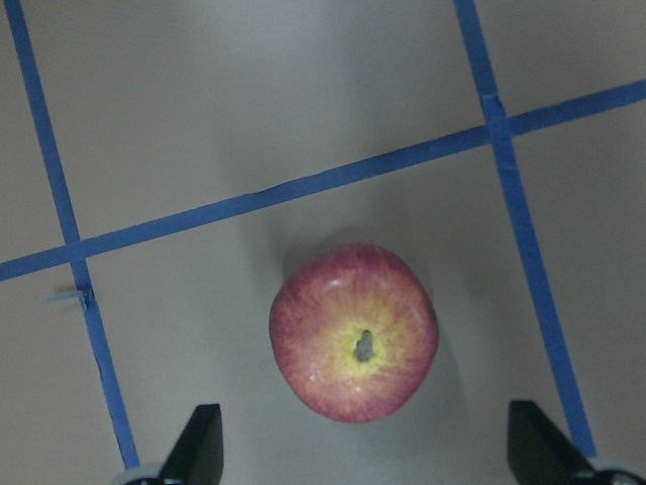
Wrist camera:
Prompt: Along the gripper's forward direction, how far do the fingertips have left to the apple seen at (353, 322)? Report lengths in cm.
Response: Approximately 4.8 cm.

